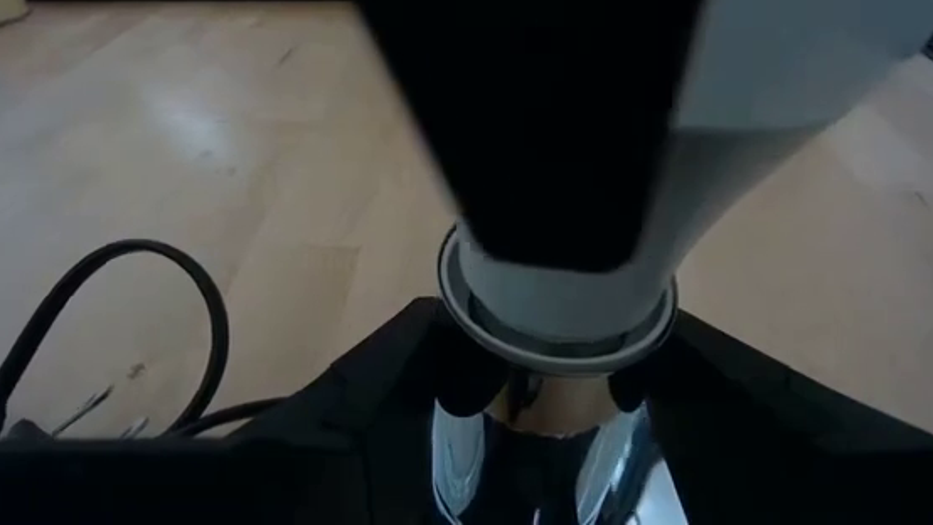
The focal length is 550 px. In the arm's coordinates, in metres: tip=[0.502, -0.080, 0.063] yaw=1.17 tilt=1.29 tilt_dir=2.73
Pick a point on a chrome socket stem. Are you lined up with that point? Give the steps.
Chrome socket stem: pixel (455, 455)
Where the gripper would land if lowered straight down: (521, 467)
Offset right in the image ~ -0.016 m
Offset up in the image ~ -0.020 m, after correcting for the viewing angle (in raw pixels, the point is above the landing spot)
Image right, in the arm's axes = (cos(yaw), sin(yaw)) = (cos(1.17), sin(1.17)) = (0.390, 0.921)
Image up, in the arm's axes = (-sin(yaw), cos(yaw)) = (-0.921, 0.390)
Move = offset right * image right + offset up * image up = -0.016 * (0.390, 0.921) + (-0.020) * (-0.921, 0.390) = (0.012, -0.023) m
New position = tip + move = (0.502, -0.080) + (0.012, -0.023) = (0.514, -0.103) m
Distance to move = sqrt(0.012**2 + (-0.023)**2) = 0.026 m
Lined up (within 0.02 m)? 0.026 >= 0.02, so no
